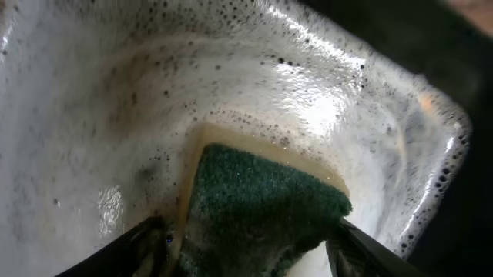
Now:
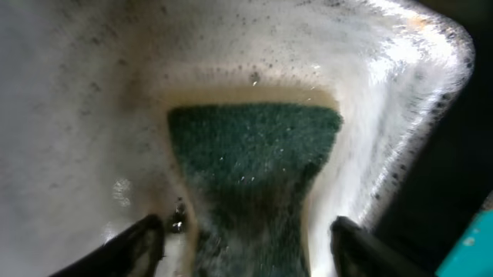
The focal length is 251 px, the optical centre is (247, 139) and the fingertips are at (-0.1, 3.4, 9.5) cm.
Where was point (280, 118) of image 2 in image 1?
[302, 186]
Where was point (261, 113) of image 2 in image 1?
[289, 177]
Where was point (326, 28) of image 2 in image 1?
[350, 111]
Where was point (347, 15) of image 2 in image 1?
[364, 97]
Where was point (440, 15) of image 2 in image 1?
[448, 99]
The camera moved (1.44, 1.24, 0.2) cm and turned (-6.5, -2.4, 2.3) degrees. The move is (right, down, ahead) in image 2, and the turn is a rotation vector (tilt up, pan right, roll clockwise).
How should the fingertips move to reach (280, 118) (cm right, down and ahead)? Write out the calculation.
In image 1: (302, 186)
Lens distortion: small
With the camera's turn undone = (302, 186) rotated by (6.5, 2.4, -2.3) degrees = (314, 155)
Parallax in y = 155 − 118 = 37 px
Pixels from centre = 155 − 139 = 16 px
Depth = (focal length × move down − pixels from centre × move ahead) / parallax = (251 × 1.24 − 16 × 0.2) / 37 = (311.24 − 3.2) / 37 = 308.04 / 37 = 8.3 cm
Right of the camera = (x − centre x) × depth / focal length = (280 − 247) × 8.3 / 251 = 1.1 cm
Down from the camera = (y − centre y) × depth / focal length = (118 − 139) × 8.3 / 251 = -0.7 cm
From the fingertips = (right, down, depth) − fingertips = (1.1, -0.7, 8.3) − (-0.1, 3.4, 9.5) = (1.2, -4.1, -1.2) cm
Between the fingers? no
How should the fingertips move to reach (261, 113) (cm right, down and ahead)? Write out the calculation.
In image 1: (289, 177)
Lens distortion: small
With the camera's turn undone = (289, 177) rotated by (6.5, 2.4, -2.3) degrees = (300, 147)
Parallax in x = 300 − 261 = 39 px
Pixels from centre = 300 − 247 = 53 px
Depth = (focal length × move right − pixels from centre × move ahead) / parallax = (251 × 1.44 − 53 × 0.2) / 39 = (361.44 − 10.6) / 39 = 350.84 / 39 = 9.0 cm
Right of the camera = (x − centre x) × depth / focal length = (261 − 247) × 9.0 / 251 = 0.5 cm
Down from the camera = (y − centre y) × depth / focal length = (113 − 139) × 9.0 / 251 = -0.9 cm
From the fingertips = (right, down, depth) − fingertips = (0.5, -0.9, 9.0) − (-0.1, 3.4, 9.5) = (0.6, -4.3, -0.5) cm
Between the fingers? no
